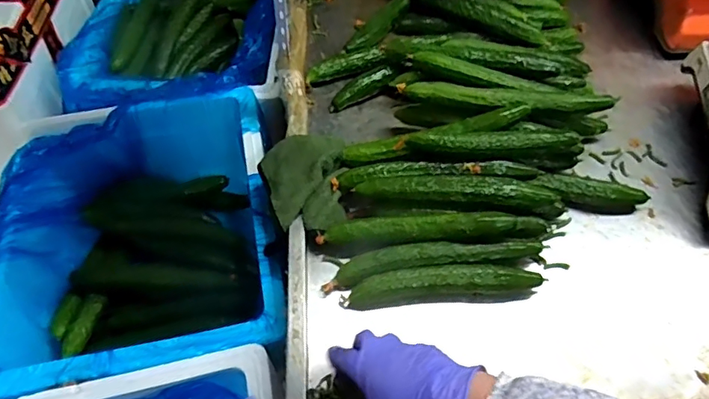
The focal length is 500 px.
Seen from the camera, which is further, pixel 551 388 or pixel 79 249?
pixel 79 249

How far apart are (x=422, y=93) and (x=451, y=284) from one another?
252 mm

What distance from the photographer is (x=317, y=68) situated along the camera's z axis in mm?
755

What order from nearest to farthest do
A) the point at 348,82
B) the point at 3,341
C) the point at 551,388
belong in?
the point at 551,388 → the point at 3,341 → the point at 348,82

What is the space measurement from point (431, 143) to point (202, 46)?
25.02 inches

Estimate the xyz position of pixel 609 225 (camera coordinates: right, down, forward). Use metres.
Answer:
(0.336, 0.034, 0.653)

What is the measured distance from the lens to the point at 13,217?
700 millimetres

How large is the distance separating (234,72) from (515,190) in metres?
0.51

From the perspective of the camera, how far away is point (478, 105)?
0.65 metres

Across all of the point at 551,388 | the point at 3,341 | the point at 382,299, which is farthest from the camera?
the point at 3,341

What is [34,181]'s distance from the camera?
2.470 feet

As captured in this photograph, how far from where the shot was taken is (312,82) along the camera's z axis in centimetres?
76.2

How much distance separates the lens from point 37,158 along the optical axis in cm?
76.1

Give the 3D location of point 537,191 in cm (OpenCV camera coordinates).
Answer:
(21.9, -0.9, 59.4)

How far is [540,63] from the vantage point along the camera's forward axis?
679 millimetres

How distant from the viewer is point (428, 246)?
1.905 ft

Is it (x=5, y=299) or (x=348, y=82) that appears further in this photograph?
(x=348, y=82)

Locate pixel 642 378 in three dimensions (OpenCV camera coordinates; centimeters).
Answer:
(31.1, 19.3, 53.4)

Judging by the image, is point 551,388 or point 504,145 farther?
point 504,145

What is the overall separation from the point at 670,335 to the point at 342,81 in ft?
1.82

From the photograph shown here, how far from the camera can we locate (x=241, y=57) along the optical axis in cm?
93.6

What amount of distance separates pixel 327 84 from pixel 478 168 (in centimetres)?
28.9

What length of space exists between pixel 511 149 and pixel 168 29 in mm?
756
